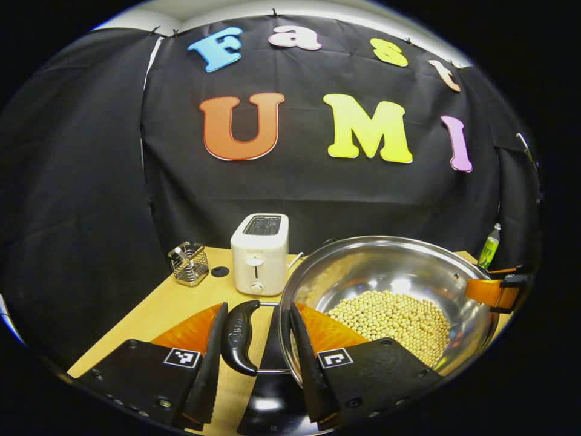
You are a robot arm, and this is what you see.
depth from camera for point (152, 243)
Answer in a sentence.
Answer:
I'd estimate 0.605 meters.
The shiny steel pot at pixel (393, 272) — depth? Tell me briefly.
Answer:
Looks like 0.225 meters.
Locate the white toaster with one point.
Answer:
(260, 253)
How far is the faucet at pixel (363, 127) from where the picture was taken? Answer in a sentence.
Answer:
The camera can't see the faucet from here.
